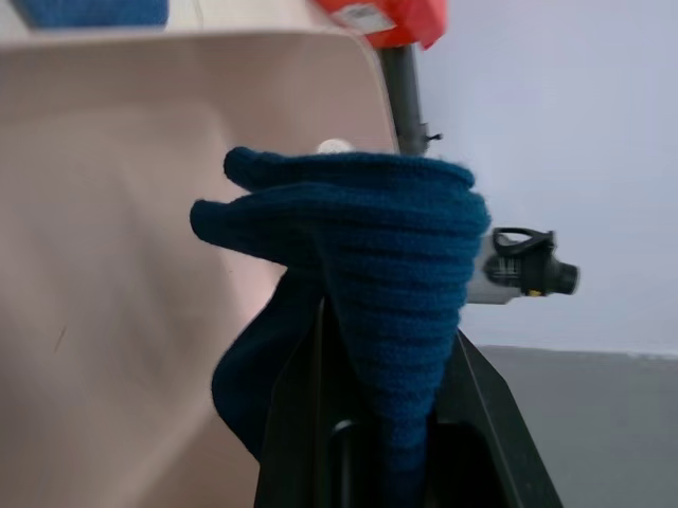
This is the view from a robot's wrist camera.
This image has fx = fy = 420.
pixel column 136, row 325 distance from viewpoint (meters)	0.183
distance from camera to pixel column 81, row 338 (meters)	0.160
camera proximity pixel column 140, row 166 vs pixel column 27, row 311	pixel column 27, row 311
pixel column 83, row 328 camera distance (meters)	0.161
pixel column 39, row 304 depth beyond pixel column 271, row 213 (meters)	0.075
